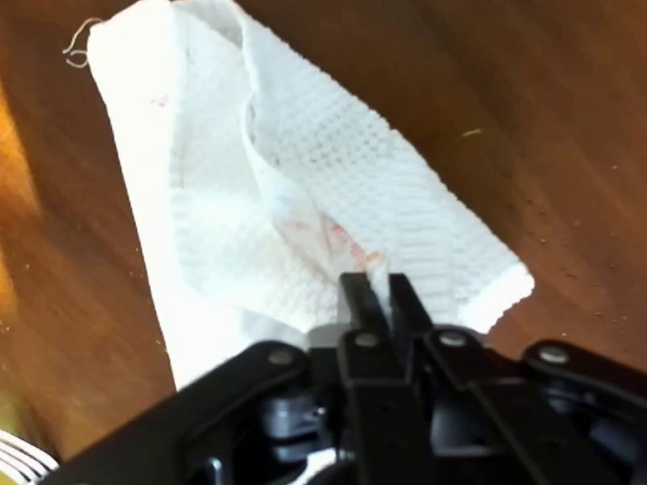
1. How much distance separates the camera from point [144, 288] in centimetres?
Roughly 26.9 cm
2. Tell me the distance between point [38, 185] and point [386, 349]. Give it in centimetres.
Roughly 19.9 cm
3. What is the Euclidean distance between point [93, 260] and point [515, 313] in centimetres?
Roughly 18.3 cm
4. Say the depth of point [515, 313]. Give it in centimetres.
Roughly 25.7 cm
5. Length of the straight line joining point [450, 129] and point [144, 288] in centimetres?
Roughly 14.7 cm
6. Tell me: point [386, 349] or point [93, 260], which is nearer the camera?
Point [386, 349]
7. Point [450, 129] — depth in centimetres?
Roughly 24.2 cm
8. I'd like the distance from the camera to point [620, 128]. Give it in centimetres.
Roughly 23.8 cm
